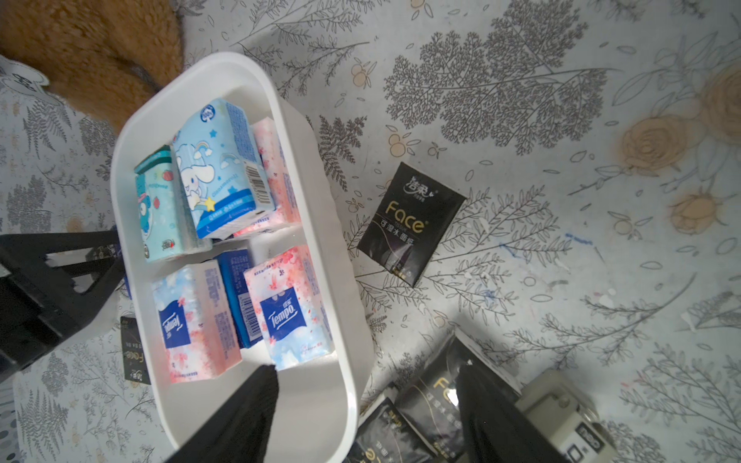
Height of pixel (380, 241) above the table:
22 mm
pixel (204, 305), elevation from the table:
56 mm
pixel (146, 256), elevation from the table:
59 mm
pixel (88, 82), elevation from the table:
59 mm
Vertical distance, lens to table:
186 mm
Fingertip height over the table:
98 mm
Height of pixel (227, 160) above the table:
63 mm
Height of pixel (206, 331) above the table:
58 mm
